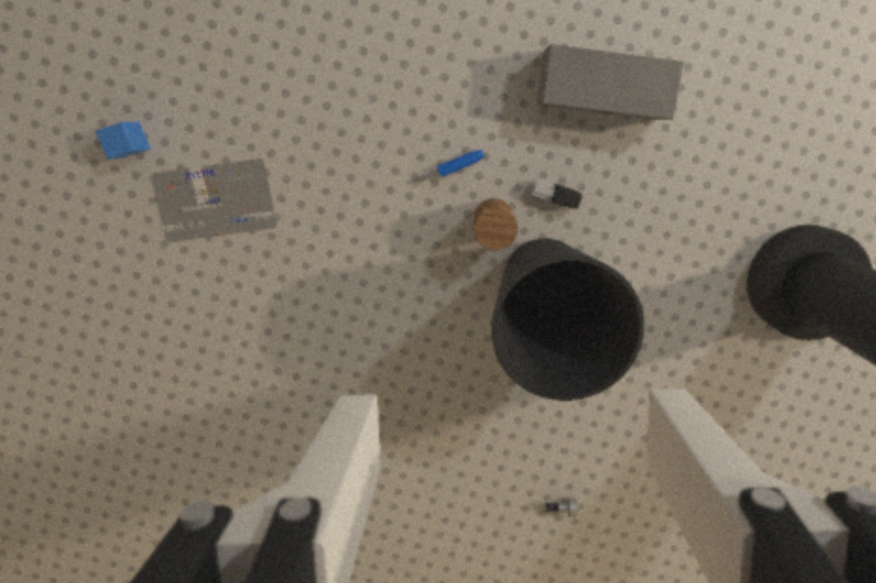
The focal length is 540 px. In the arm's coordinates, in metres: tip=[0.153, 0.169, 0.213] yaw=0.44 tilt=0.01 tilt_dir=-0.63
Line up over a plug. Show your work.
Plug: at (454, 165)
Spot straight below the gripper: (485, 224)
Gap right in the image: about -0.022 m
Gap up in the image: about 0.038 m
Image right, in the arm's axes = (cos(yaw), sin(yaw)) = (cos(0.44), sin(0.44)) = (0.905, 0.426)
Image up, in the arm's axes = (-sin(yaw), cos(yaw)) = (-0.426, 0.905)
Move = gap right * image right + gap up * image up = -0.022 * (0.905, 0.426) + 0.038 * (-0.426, 0.905) = (-0.036, 0.025) m
New position = tip + move = (0.153, 0.169) + (-0.036, 0.025) = (0.117, 0.194) m
Distance to move = sqrt((-0.036)^2 + 0.025^2) = 0.044 m
Already lined up (within 0.02 m)? 0.044 >= 0.02, so no
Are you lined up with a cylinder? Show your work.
Cylinder: at (496, 224)
Spot straight below the gripper: (485, 224)
Gap right in the image: about 0.007 m
Gap up in the image: about 0.000 m
Image right, in the arm's axes = (cos(yaw), sin(yaw)) = (cos(0.44), sin(0.44)) = (0.905, 0.426)
Image up, in the arm's axes = (-sin(yaw), cos(yaw)) = (-0.426, 0.905)
Move = gap right * image right + gap up * image up = 0.007 * (0.905, 0.426) + 0.000 * (-0.426, 0.905) = (0.006, 0.003) m
New position = tip + move = (0.153, 0.169) + (0.006, 0.003) = (0.159, 0.172) m
Distance to move = sqrt(0.006^2 + 0.003^2) = 0.007 m
Lined up (within 0.02 m)? 0.007 < 0.02, so yes
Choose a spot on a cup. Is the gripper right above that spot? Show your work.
Cup: at (565, 321)
Spot straight below the gripper: (485, 224)
Gap right in the image: about 0.060 m
Gap up in the image: about -0.080 m
Image right, in the arm's axes = (cos(yaw), sin(yaw)) = (cos(0.44), sin(0.44)) = (0.905, 0.426)
Image up, in the arm's axes = (-sin(yaw), cos(yaw)) = (-0.426, 0.905)
Move = gap right * image right + gap up * image up = 0.060 * (0.905, 0.426) + (-0.080) * (-0.426, 0.905) = (0.088, -0.047) m
New position = tip + move = (0.153, 0.169) + (0.088, -0.047) = (0.241, 0.122) m
Distance to move = sqrt(0.088^2 + (-0.047)^2) = 0.100 m
Lined up (within 0.02 m)? 0.100 >= 0.02, so no
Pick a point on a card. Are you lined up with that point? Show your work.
Card: at (214, 199)
Spot straight below the gripper: (485, 224)
Gap right in the image: about -0.205 m
Gap up in the image: about 0.015 m
Image right, in the arm's axes = (cos(yaw), sin(yaw)) = (cos(0.44), sin(0.44)) = (0.905, 0.426)
Image up, in the arm's axes = (-sin(yaw), cos(yaw)) = (-0.426, 0.905)
Move = gap right * image right + gap up * image up = -0.205 * (0.905, 0.426) + 0.015 * (-0.426, 0.905) = (-0.192, -0.074) m
New position = tip + move = (0.153, 0.169) + (-0.192, -0.074) = (-0.039, 0.095) m
Distance to move = sqrt((-0.192)^2 + (-0.074)^2) = 0.206 m
Lined up (within 0.02 m)? 0.206 >= 0.02, so no
